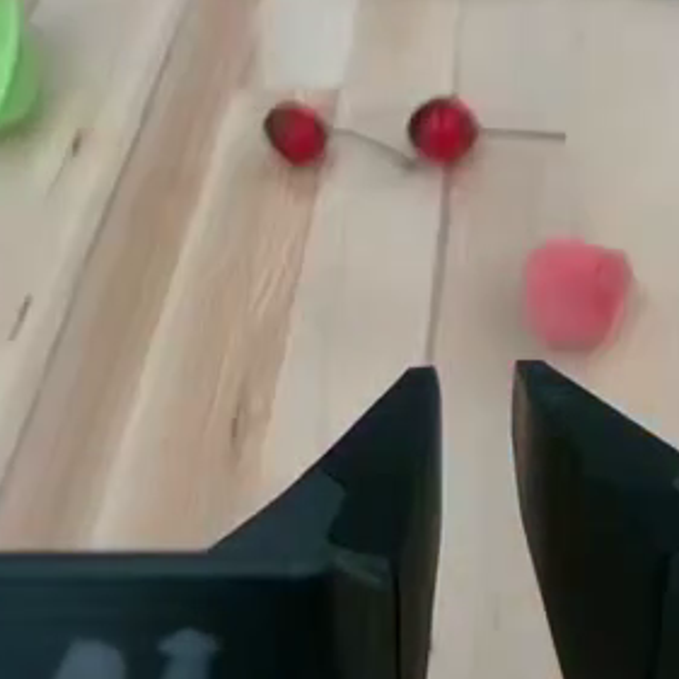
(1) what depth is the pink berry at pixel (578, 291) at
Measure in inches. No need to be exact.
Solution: 9 in.
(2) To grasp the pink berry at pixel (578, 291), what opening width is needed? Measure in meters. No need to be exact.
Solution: 0.03 m.
